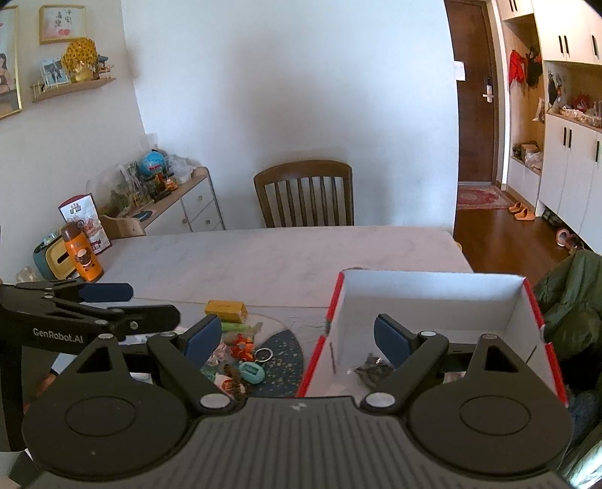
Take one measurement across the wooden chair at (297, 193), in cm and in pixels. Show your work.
Physical span ≈ 43.6 cm
Edge pixels: (256, 194), (352, 192)
Span in pixels = sqrt((352 - 256)^2 + (194 - 192)^2) = 96 px
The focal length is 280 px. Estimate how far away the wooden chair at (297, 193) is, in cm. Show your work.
Depth = focal length * physical span / span in pixels = 280 * 43.6 / 96 = 127.2 cm
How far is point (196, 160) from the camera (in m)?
1.39
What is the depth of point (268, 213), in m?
1.33
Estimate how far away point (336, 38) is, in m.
0.97
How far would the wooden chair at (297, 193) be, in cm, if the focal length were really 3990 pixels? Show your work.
Depth = focal length * physical span / span in pixels = 3990 * 43.6 / 96 = 1812.1 cm
